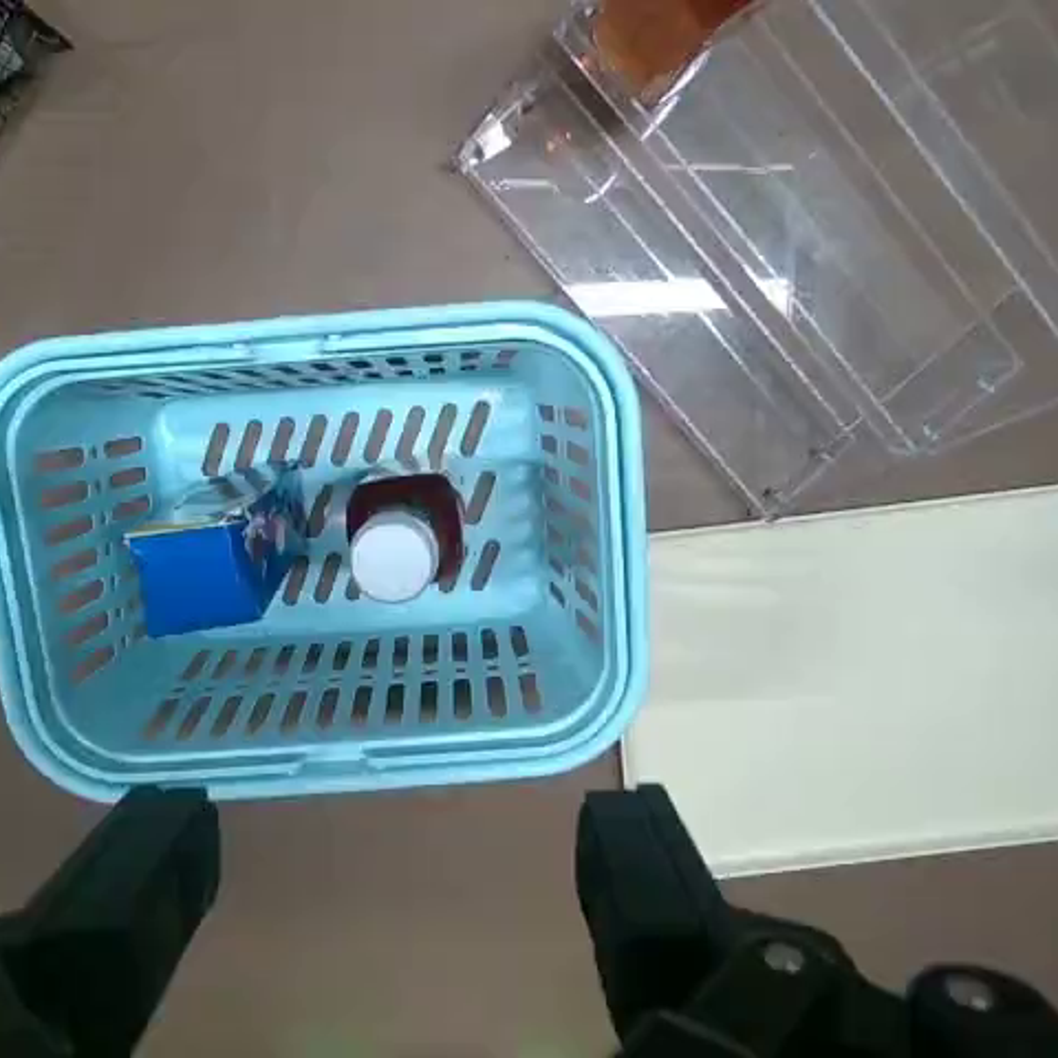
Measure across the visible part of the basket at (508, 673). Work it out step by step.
Physical size ≈ 22.9 cm
Opposite edges: (289, 320), (326, 791)
Apparent size = √((326 - 289)² + (791 - 320)²) = 472 px
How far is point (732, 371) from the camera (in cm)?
56.6
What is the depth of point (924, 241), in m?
0.551
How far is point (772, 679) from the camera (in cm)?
60.5
